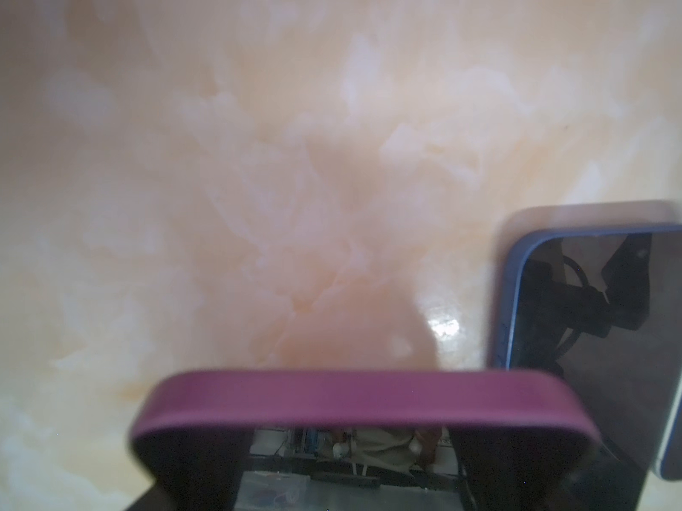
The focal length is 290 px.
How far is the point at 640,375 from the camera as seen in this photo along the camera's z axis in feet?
0.34

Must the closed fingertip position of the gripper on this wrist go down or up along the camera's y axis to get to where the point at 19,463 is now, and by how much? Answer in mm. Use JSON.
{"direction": "down", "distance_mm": 18}

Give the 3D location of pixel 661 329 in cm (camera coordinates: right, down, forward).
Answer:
(11.7, 2.5, 9.9)

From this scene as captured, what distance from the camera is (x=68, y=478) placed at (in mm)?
109

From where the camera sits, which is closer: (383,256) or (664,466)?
(383,256)

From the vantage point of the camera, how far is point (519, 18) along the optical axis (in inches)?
3.21

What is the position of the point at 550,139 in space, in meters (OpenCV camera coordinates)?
(0.068, -0.036, 0.090)

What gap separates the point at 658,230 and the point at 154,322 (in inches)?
6.60

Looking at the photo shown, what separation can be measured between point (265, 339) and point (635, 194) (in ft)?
0.45

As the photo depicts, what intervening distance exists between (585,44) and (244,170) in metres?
0.11

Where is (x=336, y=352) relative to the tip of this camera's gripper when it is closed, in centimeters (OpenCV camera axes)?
(-0.6, -1.8, 0.7)

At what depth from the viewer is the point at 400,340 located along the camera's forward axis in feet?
0.34

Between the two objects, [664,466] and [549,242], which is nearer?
[549,242]

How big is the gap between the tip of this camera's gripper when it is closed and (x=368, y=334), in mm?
25

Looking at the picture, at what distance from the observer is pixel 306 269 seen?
0.10m

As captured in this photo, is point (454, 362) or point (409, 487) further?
point (454, 362)

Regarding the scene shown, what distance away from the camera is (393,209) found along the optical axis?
92mm

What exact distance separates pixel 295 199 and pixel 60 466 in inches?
4.88

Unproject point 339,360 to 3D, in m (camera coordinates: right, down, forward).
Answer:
(-0.001, 0.035, 0.103)

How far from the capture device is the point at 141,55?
3.12 inches

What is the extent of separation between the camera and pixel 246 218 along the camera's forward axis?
90 millimetres

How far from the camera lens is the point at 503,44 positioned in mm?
83

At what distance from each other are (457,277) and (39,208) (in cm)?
13.0

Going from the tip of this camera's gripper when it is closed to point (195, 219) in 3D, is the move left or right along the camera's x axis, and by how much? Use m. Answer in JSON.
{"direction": "left", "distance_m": 0.049}

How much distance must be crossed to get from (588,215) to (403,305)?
7.2 centimetres
